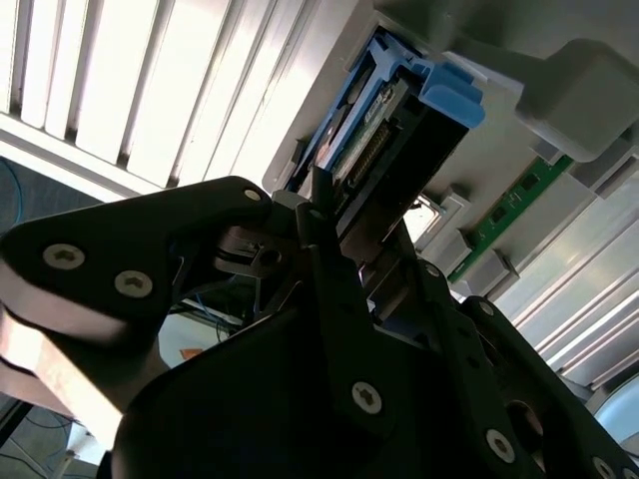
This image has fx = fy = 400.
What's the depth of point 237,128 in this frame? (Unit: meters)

0.277

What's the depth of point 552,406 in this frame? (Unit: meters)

0.095

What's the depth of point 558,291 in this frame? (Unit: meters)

0.328

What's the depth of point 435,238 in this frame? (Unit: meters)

0.294

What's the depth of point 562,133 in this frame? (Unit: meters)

0.122

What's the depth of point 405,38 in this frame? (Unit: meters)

0.231

